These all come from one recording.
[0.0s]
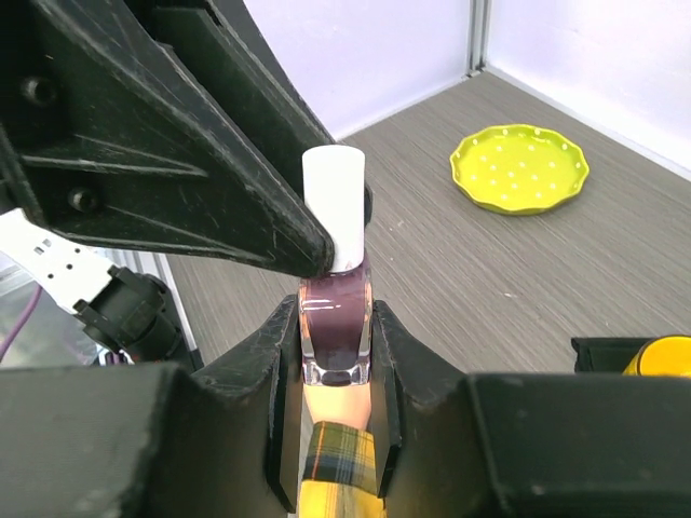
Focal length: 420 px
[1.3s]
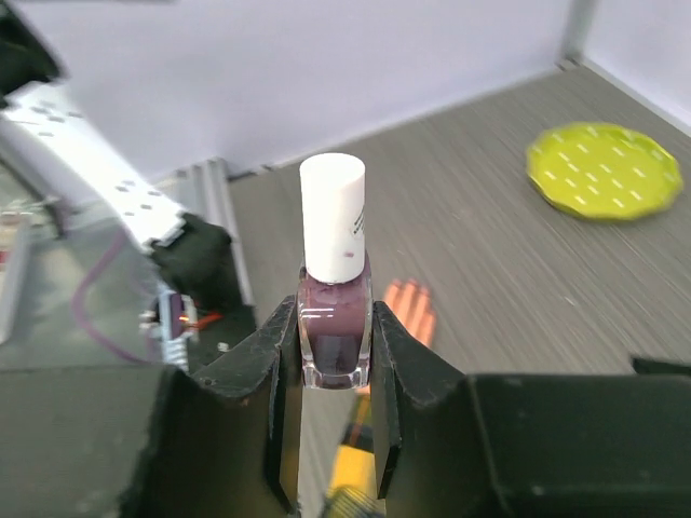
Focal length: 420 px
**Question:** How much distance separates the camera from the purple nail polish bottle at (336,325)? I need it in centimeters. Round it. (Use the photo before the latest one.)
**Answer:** 11

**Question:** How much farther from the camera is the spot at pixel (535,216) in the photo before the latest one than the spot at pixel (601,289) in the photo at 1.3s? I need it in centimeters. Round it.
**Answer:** 8

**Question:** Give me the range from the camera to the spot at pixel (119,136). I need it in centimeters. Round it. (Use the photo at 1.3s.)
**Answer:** 70

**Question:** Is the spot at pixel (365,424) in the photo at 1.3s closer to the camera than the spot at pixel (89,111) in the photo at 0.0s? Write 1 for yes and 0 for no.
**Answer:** 0

